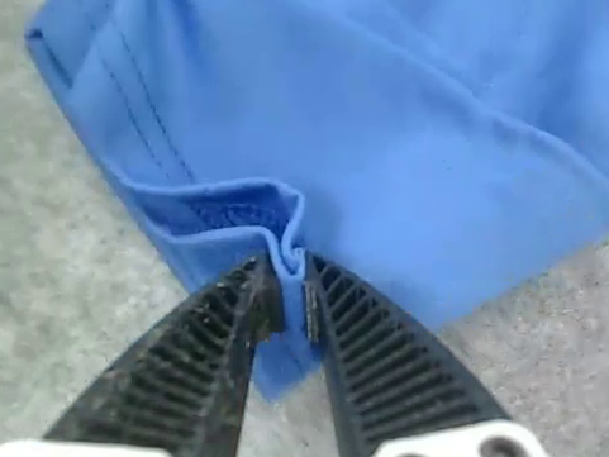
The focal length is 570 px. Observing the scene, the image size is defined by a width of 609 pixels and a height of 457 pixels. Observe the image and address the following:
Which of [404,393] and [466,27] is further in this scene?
[466,27]

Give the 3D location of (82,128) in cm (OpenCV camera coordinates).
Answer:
(-5.3, -2.4, 13.8)

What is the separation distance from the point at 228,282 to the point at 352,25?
2.81 inches

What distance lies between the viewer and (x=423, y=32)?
0.483 ft

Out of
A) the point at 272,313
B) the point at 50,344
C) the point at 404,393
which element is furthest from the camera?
the point at 50,344

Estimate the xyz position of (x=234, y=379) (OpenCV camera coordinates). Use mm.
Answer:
(-12, 26, 102)

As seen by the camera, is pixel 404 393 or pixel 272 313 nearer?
pixel 404 393

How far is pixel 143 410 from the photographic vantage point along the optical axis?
89 millimetres

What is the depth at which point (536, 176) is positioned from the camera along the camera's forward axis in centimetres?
15.1

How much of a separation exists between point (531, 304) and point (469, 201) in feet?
0.127

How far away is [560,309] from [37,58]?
15.4 centimetres

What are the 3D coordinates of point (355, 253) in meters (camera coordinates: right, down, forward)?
(0.013, 0.007, 0.150)

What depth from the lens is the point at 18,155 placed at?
0.460 feet

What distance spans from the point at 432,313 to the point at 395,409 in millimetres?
65

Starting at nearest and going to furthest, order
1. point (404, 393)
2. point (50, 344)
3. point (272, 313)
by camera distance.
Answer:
point (404, 393) → point (272, 313) → point (50, 344)

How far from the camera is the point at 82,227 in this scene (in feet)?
0.476

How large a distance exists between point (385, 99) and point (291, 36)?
29 millimetres

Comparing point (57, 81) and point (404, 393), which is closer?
point (404, 393)

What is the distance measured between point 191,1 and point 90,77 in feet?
0.098

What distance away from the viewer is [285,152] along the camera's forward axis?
0.147 metres

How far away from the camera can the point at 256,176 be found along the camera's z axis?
147 millimetres

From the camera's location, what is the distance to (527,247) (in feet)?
0.502

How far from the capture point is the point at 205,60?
0.140 m
